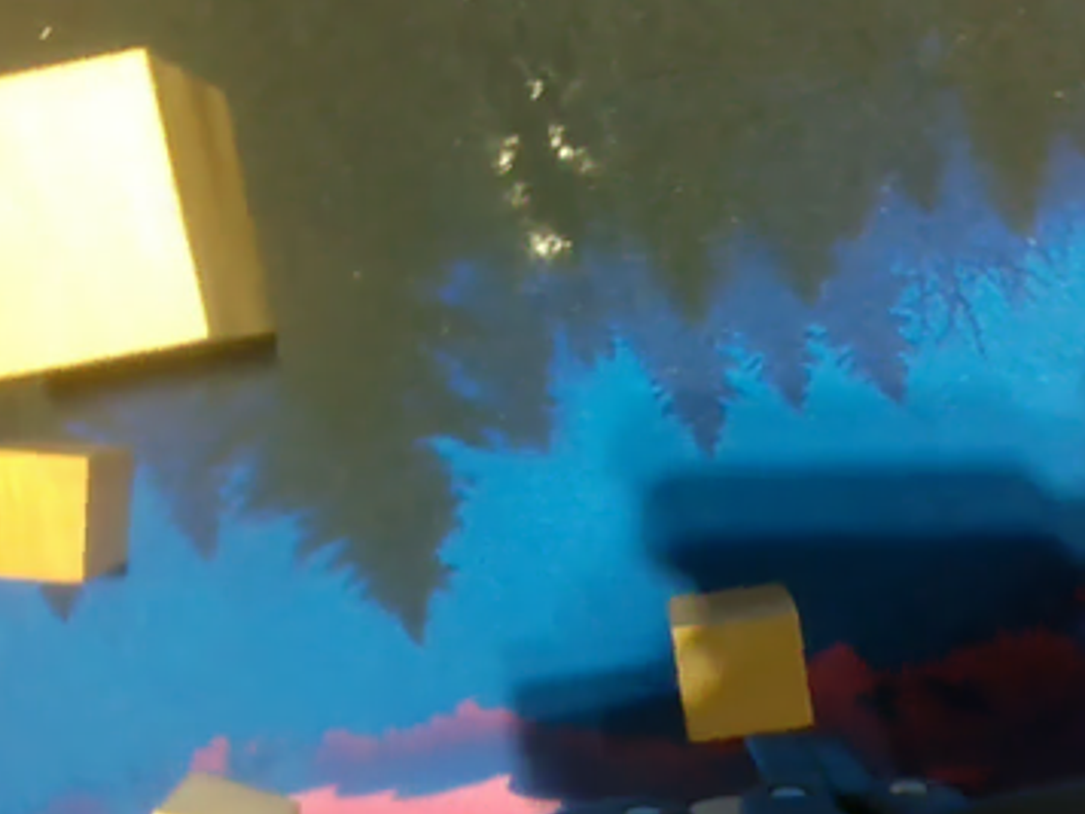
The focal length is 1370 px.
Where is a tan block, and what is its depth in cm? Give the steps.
Position in the image: (736, 626)
Edges: (676, 671), (803, 653)
Span in pixels = √((803 - 676)² + (671 - 653)²) = 128 px
Actual span ≈ 3.0 cm
Depth = focal length × actual span / span in pixels = 1370 × 3.0 / 128 = 32.1 cm
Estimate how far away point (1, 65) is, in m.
0.340
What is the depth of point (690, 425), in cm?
34.7
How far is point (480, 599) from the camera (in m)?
0.352
